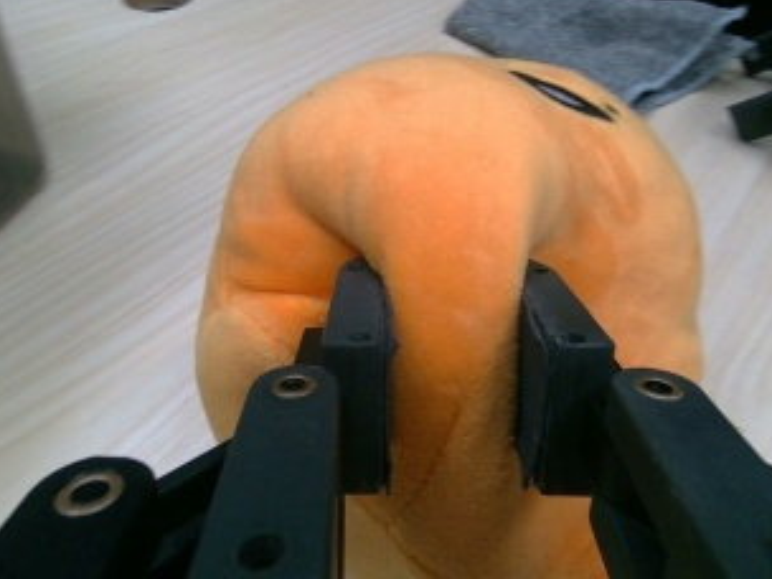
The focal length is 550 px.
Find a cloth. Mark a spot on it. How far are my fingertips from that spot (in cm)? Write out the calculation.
Where the fingertips would meet: at (443, 311), depth ≈ 11.4 cm
Cloth: at (651, 46), depth ≈ 37.3 cm
Ahead = object depth − fingertip depth = 37.3 − 11.4 = 25.9 cm
Right of the fingertips ≈ 16.4 cm
Down from the fingertips ≈ -16.3 cm
Total distance = √(ahead² + right² + down²) = √(25.9² + 16.4² + (-16.3)²) = 34.7 cm
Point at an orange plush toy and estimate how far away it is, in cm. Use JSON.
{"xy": [453, 166], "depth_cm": 9.4}
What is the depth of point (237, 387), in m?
0.119
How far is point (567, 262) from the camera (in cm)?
12.3
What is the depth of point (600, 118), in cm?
15.0
